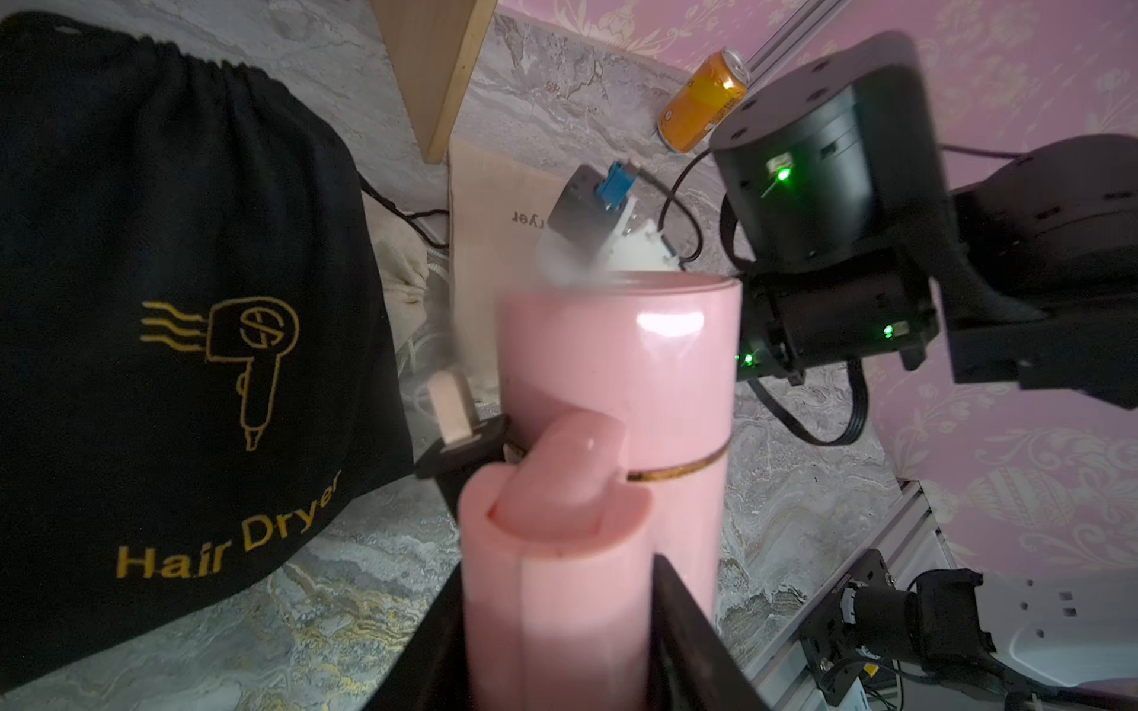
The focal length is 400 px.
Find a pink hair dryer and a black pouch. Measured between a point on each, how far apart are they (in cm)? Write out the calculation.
Pink hair dryer: at (616, 370), depth ≈ 7.9 cm
Black pouch: at (185, 246), depth ≈ 13.8 cm
Offset in the image plane ≈ 14.6 cm
Depth offset = 13.8 - 7.9 = 5.9 cm
Total distance = sqrt(offset in the image plane^2 + depth offset^2) = sqrt(14.6^2 + 5.9^2) = 15.7 cm
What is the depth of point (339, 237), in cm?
18.3
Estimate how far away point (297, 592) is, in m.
0.227
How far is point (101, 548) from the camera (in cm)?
13.5
